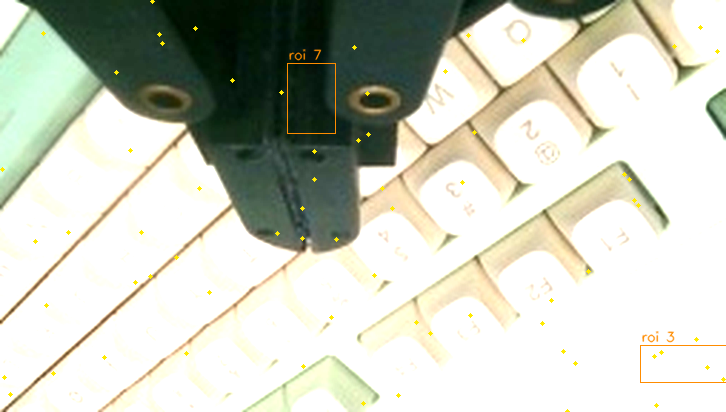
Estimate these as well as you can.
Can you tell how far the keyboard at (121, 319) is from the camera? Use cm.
about 16.1cm
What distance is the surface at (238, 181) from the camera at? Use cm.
about 8.0cm
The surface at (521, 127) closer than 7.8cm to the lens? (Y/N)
N
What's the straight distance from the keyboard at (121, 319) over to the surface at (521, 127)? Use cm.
about 11.1cm
